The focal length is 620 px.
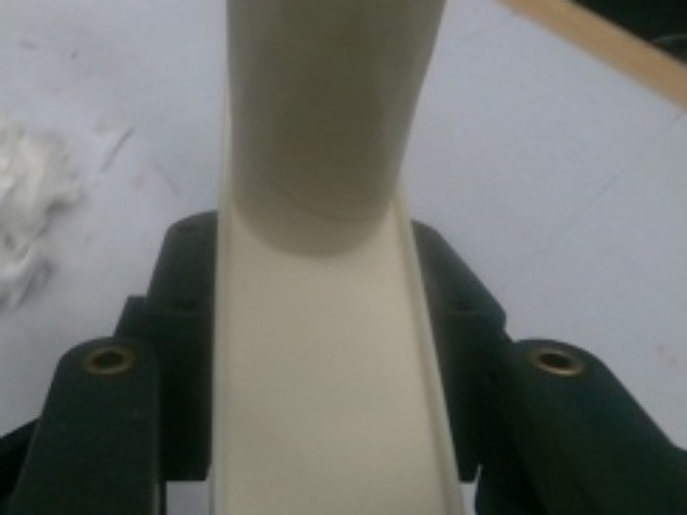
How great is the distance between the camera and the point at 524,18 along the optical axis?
42.8 cm

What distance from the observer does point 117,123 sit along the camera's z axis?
0.27m

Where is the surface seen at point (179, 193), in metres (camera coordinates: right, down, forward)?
(-0.071, -0.027, 0.256)

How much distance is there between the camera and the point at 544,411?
0.222 feet

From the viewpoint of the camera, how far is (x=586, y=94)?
0.38 m

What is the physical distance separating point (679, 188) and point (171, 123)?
0.26m

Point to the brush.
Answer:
[335,162]

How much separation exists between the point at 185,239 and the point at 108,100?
217 mm

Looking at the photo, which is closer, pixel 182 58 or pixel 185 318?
pixel 185 318

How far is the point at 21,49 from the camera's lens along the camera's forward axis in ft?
0.94

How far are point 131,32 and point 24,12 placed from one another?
0.192 ft

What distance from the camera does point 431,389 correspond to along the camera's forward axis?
0.08 m

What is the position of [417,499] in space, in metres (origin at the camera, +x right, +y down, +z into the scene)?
(0.008, 0.027, 0.072)

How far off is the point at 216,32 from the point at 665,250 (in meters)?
0.25

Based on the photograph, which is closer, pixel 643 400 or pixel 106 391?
pixel 106 391

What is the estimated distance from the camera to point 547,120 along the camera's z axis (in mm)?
358

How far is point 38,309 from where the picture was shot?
0.677 ft
